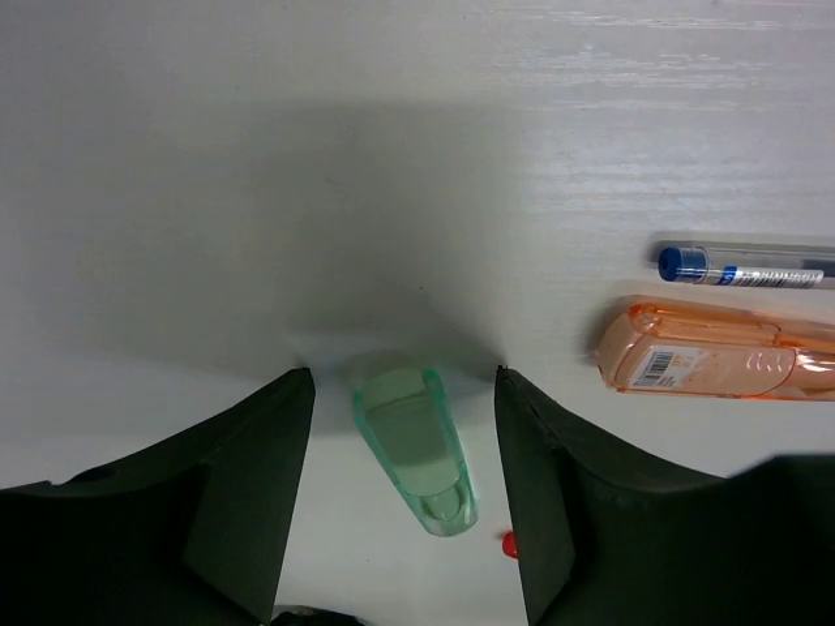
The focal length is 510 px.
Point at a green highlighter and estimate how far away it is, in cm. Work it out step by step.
Location: (401, 414)
Endpoints: (381, 464), (459, 441)
Span in the image = sqrt((459 - 381)^2 + (464 - 441)^2) = 81 px
True span ≈ 2.5 cm
Depth = focal length * true span / span in the image = 510 * 2.5 / 81 = 15.7 cm
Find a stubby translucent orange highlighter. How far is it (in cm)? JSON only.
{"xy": [685, 348], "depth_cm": 12.9}
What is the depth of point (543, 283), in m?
0.13
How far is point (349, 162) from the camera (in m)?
0.11
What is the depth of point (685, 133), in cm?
10.5
